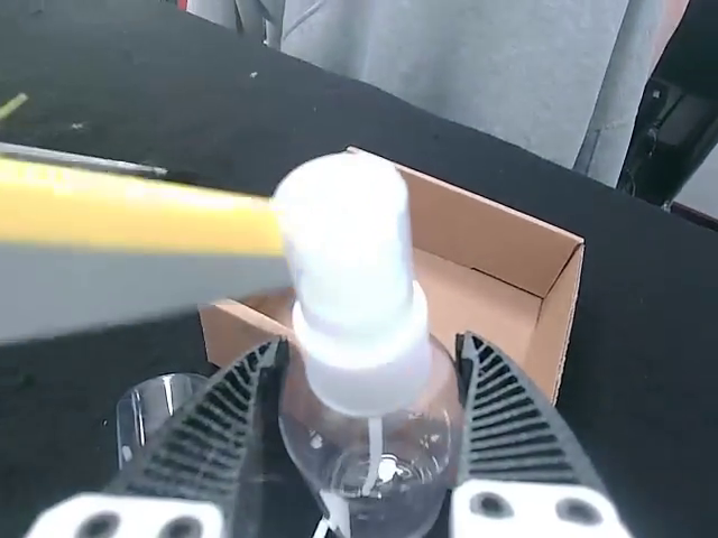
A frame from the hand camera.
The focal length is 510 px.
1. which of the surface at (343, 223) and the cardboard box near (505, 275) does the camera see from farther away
The cardboard box near (505, 275).
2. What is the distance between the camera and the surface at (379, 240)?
8.6 cm.
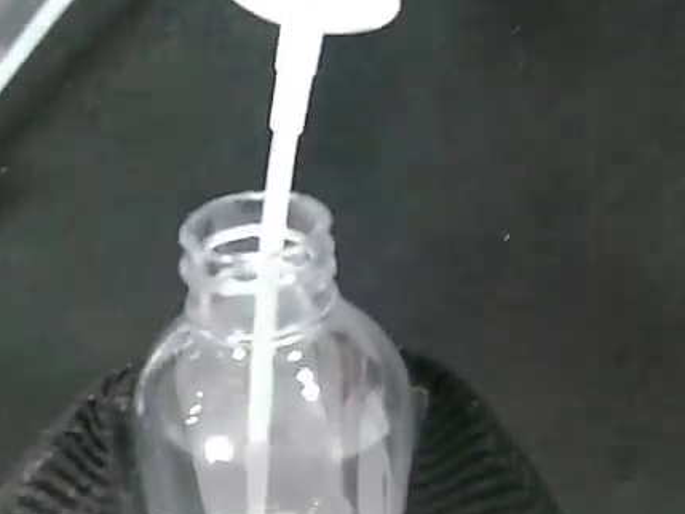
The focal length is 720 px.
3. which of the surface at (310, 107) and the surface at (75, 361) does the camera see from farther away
The surface at (75, 361).
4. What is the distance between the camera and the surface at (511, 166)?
17.5 cm.
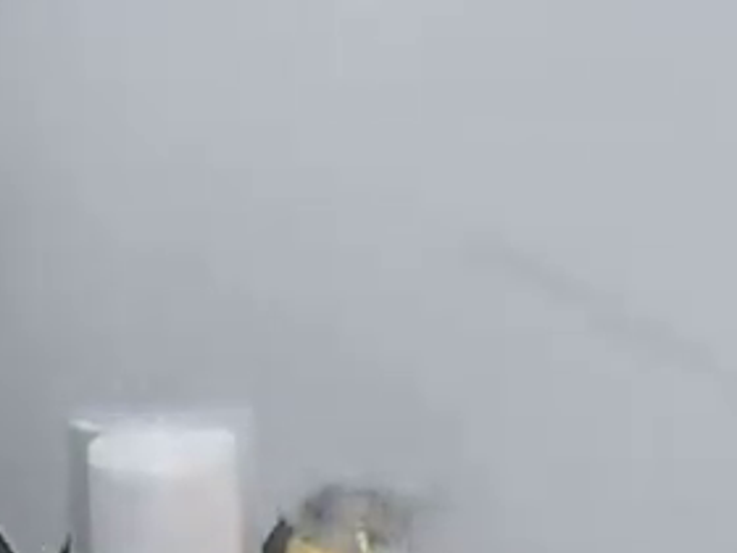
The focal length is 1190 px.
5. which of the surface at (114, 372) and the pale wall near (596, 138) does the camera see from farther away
The surface at (114, 372).
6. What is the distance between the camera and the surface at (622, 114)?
92.0 cm.
